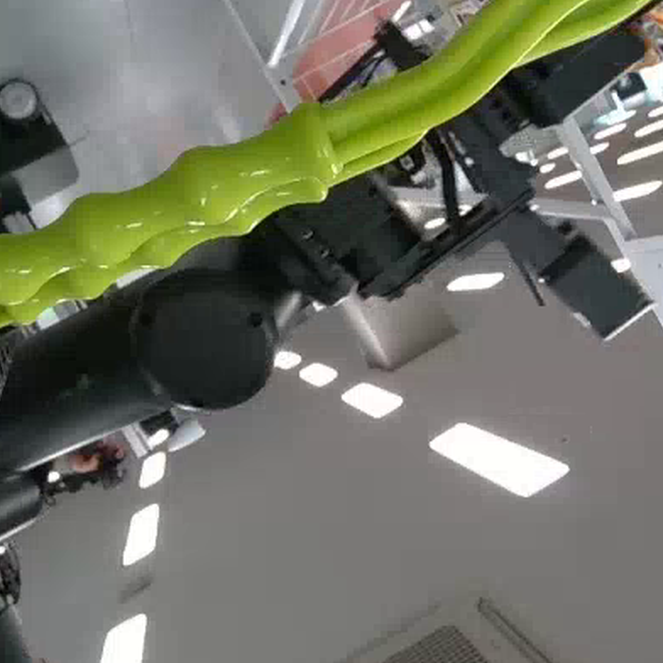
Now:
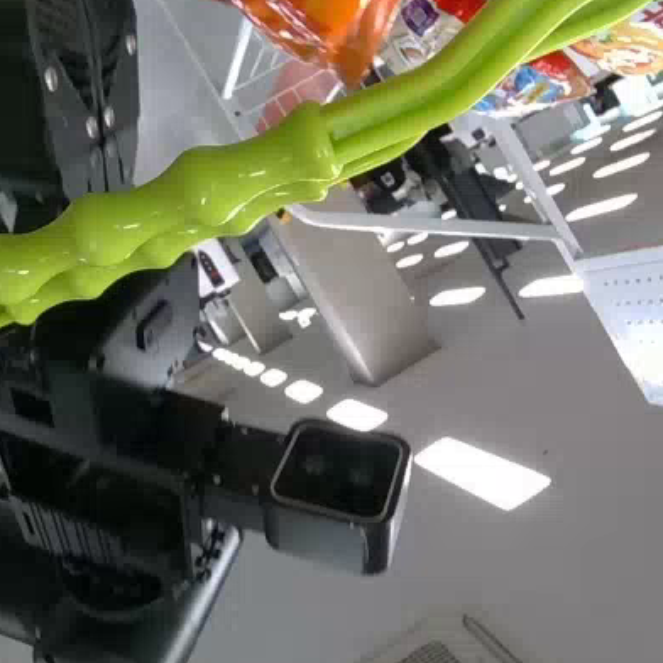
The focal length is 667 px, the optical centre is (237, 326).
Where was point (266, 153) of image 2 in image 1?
moved
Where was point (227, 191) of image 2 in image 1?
moved
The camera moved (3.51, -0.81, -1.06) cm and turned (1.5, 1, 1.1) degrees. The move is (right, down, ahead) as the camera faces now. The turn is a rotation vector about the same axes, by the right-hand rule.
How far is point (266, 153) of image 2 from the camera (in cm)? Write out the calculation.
Match in image 1: it moved, so can't triangulate
Estimated depth ≈ 10.7 cm
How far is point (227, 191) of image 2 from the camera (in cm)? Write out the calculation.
Match in image 1: it moved, so can't triangulate
Estimated depth ≈ 10.7 cm
